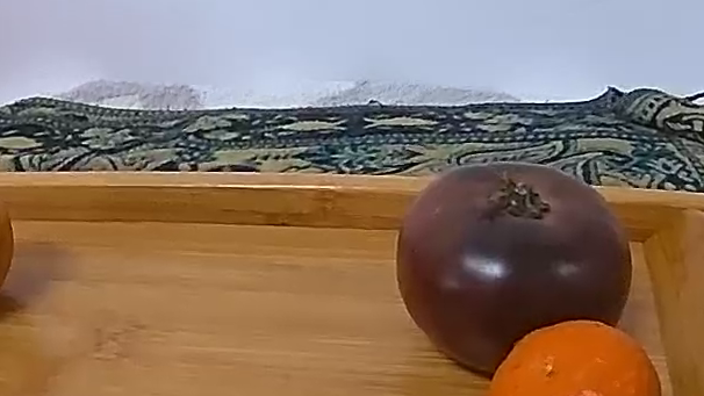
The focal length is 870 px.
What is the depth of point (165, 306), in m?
0.273
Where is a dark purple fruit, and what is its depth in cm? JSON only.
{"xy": [513, 267], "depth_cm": 21.5}
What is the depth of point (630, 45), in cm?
50.9
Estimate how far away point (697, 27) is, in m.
0.494
